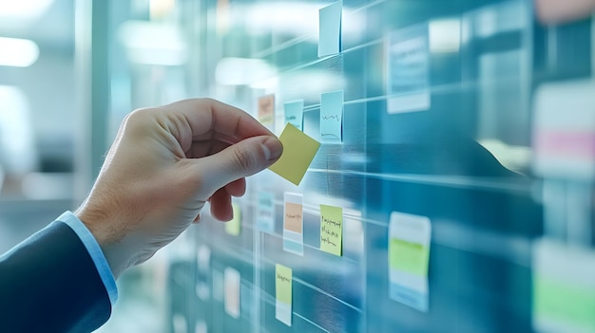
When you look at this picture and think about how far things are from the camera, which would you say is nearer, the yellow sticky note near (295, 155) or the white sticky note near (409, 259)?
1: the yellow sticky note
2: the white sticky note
2
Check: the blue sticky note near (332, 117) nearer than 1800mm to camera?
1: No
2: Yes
2
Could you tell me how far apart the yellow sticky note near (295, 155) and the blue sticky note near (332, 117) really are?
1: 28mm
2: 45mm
2
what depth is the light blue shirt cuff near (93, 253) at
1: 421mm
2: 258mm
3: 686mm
3
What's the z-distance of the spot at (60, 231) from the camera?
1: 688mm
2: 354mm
1
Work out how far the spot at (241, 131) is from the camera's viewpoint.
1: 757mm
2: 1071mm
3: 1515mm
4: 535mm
1
